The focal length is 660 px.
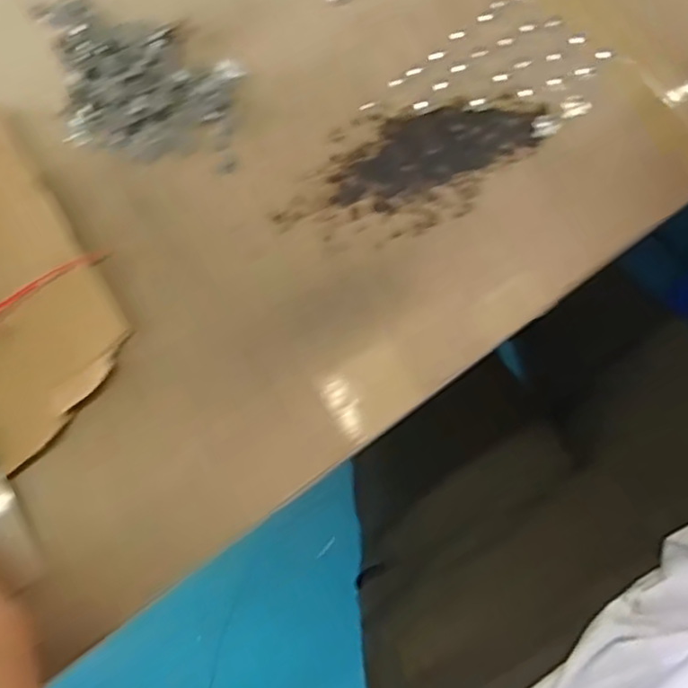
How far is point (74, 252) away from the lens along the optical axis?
1.290ft

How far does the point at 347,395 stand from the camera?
0.371 meters

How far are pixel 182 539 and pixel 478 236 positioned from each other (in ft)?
0.740

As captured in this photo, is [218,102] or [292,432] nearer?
[292,432]

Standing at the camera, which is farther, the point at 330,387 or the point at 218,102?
the point at 218,102

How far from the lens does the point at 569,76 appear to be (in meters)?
0.399

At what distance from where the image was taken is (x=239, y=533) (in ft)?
1.161

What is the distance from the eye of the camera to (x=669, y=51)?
393mm

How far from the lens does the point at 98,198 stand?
0.401 meters

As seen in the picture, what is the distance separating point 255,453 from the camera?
366 mm

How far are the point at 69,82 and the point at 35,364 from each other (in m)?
0.184

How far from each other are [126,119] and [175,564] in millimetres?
260

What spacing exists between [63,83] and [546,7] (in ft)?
1.060

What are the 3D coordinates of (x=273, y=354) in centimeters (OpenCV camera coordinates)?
(-3.8, 0.4, 37.7)

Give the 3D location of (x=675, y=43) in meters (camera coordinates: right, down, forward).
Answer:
(0.214, -0.193, 0.392)

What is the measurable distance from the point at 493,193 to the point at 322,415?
0.537ft

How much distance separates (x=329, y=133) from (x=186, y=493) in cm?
22.3

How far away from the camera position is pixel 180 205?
40.0 centimetres

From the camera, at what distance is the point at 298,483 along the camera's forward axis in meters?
0.362

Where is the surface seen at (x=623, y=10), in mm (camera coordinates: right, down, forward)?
(188, -224, 407)

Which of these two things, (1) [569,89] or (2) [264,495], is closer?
(2) [264,495]
